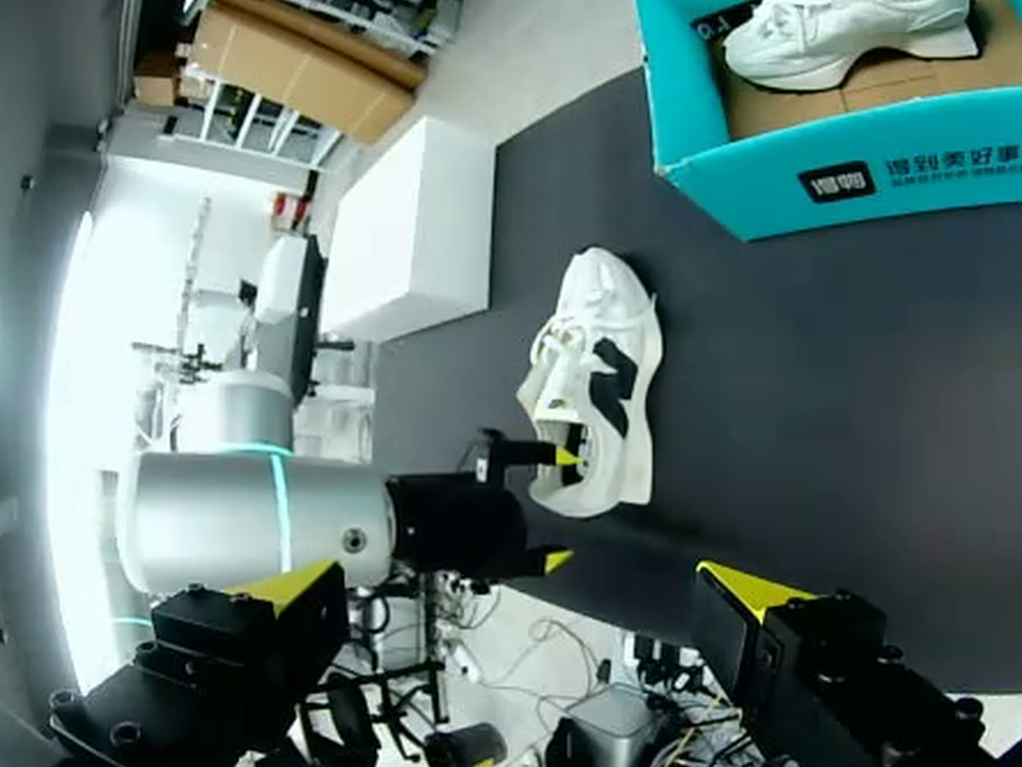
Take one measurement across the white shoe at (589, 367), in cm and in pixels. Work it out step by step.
True size: about 27.7 cm
Edges: (577, 517), (600, 250)
Apparent size = sqrt((600 - 577)^2 + (517 - 250)^2) = 268 px
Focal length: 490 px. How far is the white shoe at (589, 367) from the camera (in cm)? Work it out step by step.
Distance from the camera = focal length * true size / apparent size = 490 * 27.7 / 268 = 50.6 cm
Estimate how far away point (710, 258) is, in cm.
45.7
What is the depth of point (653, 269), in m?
0.512
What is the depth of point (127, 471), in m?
0.227
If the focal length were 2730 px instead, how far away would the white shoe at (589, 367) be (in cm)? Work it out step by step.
Distance from the camera = focal length * true size / apparent size = 2730 * 27.7 / 268 = 282.2 cm
